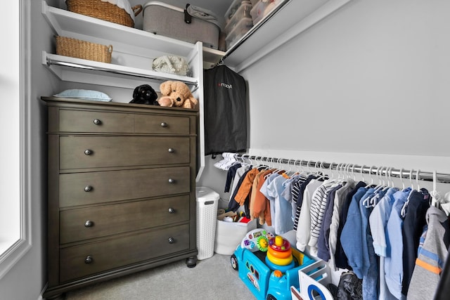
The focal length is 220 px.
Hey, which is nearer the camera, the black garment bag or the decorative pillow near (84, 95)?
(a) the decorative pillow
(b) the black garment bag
a
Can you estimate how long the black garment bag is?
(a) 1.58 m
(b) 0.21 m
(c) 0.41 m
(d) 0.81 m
d
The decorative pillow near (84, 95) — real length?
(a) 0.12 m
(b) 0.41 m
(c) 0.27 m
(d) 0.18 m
b
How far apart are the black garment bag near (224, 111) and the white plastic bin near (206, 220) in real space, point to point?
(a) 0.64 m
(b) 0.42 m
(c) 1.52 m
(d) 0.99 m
d
